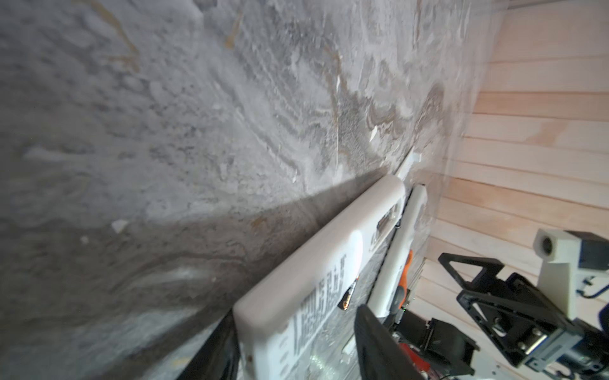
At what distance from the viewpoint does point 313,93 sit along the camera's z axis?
10.3cm

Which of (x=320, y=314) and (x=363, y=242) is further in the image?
(x=363, y=242)

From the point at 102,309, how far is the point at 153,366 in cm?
3.4

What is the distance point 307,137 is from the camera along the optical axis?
0.109 m

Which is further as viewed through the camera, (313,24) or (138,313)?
(313,24)

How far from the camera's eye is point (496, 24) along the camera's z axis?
46.5 cm

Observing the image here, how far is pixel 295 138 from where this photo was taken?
0.338ft

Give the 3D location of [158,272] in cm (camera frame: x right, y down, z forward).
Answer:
(-4.7, 2.4, 7.2)

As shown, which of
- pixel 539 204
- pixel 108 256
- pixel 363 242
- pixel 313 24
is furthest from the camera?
pixel 539 204

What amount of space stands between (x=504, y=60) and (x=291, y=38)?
2.699 ft

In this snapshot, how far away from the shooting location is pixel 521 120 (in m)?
0.585

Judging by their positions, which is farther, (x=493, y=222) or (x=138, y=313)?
(x=493, y=222)

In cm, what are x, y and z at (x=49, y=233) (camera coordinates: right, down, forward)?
(-5.9, 0.8, 5.1)

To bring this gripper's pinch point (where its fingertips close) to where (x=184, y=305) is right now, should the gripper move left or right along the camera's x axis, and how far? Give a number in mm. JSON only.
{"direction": "left", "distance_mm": 44}

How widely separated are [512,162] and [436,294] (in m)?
0.461

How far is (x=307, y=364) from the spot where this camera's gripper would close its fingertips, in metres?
0.139

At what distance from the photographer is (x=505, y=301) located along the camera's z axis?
0.238 meters

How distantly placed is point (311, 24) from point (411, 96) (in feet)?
0.504

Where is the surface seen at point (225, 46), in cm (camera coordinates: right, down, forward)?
(-2.3, -4.5, 6.8)

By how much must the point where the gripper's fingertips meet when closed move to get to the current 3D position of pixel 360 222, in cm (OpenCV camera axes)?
(4.1, -3.5, 4.4)

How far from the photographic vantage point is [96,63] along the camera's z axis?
49 mm

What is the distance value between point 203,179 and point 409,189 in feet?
0.955

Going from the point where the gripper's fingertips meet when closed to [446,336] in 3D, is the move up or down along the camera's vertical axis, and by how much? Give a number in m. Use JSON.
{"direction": "down", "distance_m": 0.228}

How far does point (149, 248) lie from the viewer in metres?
0.068

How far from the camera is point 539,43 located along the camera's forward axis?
0.550 meters

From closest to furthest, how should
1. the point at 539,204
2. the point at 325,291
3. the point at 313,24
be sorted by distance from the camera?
the point at 313,24, the point at 325,291, the point at 539,204

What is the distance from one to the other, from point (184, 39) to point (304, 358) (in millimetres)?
220
